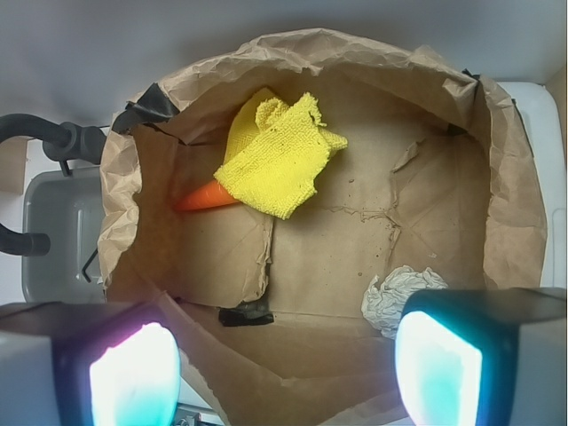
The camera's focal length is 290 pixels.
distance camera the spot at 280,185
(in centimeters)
21.1 cm

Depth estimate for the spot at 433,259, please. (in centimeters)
23.1 cm

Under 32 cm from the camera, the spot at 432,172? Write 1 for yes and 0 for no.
1

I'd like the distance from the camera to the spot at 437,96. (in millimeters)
163 mm

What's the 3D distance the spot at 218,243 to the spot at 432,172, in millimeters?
195 mm

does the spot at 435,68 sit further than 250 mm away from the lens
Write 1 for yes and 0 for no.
0

